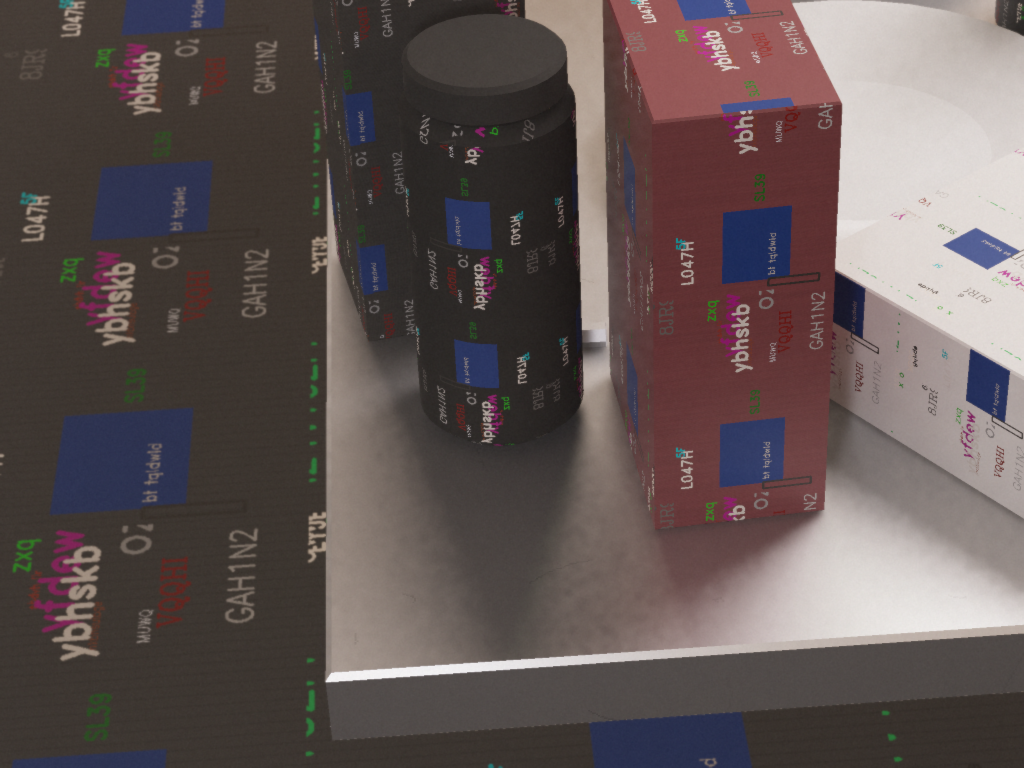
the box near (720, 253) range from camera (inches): 30.7
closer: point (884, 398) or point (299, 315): point (884, 398)
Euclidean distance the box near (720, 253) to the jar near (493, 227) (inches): 3.4
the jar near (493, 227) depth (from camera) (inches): 32.4
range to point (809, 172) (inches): 30.2
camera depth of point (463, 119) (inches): 31.6
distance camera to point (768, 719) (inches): 64.6
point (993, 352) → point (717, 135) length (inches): 5.4
